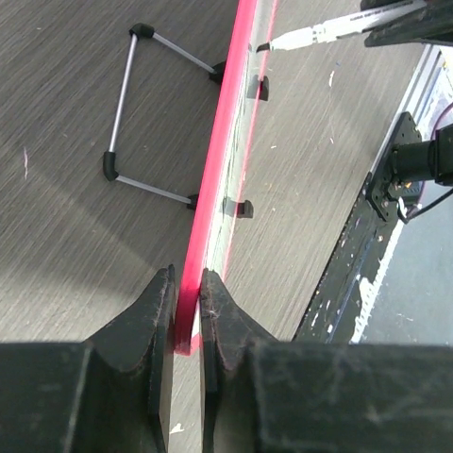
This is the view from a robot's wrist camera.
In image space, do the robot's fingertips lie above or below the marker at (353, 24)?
below
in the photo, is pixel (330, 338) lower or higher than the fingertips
lower
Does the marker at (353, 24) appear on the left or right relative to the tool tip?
right
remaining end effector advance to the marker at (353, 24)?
0.119 m
